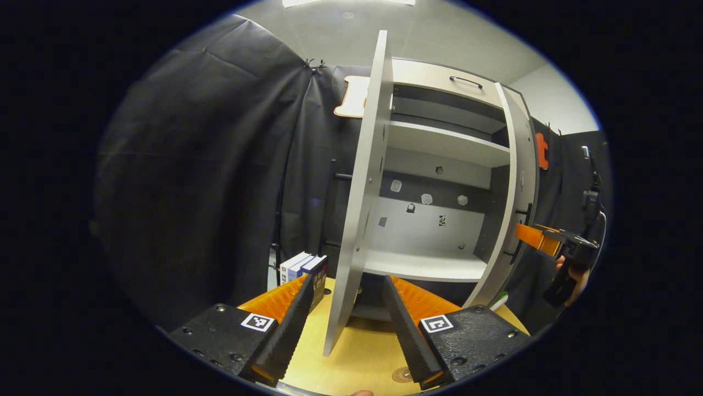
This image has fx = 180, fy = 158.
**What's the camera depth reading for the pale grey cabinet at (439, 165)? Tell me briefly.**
Around 61.6 cm.

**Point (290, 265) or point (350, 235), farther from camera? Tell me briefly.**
Looks like point (290, 265).

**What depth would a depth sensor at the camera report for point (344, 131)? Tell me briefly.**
It's 69.4 cm away.

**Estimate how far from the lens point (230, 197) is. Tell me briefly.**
Somewhere near 44.7 cm.

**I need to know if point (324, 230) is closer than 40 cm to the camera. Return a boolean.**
false

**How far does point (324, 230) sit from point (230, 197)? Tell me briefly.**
Just about 42.8 cm.

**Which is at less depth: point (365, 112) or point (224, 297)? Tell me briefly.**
Point (365, 112) is the nearer one.

